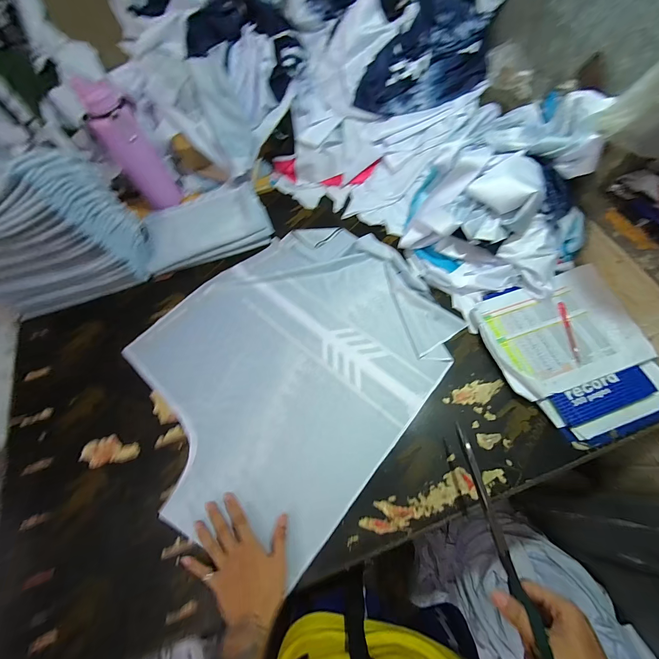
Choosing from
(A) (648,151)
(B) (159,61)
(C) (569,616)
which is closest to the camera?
(C) (569,616)

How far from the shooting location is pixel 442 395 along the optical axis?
58.0 centimetres

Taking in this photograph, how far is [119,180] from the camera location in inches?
32.26

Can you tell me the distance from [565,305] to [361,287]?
42.1cm

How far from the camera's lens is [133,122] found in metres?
0.652

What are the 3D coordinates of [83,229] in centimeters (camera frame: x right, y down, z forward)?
(-47.2, -19.1, 57.0)

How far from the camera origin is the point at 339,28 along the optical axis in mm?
705

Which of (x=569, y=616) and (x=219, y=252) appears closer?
(x=569, y=616)

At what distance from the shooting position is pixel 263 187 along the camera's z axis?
84.0 centimetres

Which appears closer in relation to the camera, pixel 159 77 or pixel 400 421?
pixel 400 421

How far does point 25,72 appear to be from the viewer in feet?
2.137

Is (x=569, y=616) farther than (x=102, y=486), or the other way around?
(x=102, y=486)

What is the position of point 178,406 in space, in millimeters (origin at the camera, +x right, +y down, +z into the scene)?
(-298, 152, 588)

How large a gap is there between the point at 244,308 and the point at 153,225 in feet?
1.213

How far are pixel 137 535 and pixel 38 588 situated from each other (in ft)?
0.502

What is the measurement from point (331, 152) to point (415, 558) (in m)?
1.374

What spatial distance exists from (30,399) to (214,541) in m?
0.495

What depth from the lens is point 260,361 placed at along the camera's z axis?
24.71 inches

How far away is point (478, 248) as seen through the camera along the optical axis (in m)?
0.662

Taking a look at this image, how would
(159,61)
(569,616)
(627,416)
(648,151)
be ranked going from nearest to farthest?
1. (569,616)
2. (648,151)
3. (627,416)
4. (159,61)

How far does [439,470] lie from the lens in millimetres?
526

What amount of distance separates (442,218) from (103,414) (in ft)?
2.634

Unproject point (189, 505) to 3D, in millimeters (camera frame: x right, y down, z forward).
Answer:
(-242, 305, 515)
